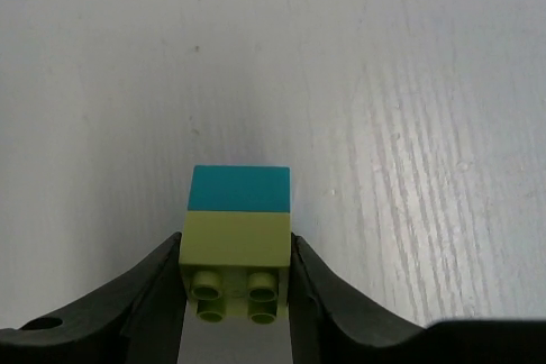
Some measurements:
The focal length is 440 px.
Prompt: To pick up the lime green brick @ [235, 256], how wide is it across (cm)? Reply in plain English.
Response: The lime green brick @ [235, 256]: about 3.0 centimeters.

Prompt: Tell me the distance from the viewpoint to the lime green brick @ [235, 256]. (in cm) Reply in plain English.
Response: The depth is 12.1 centimeters.

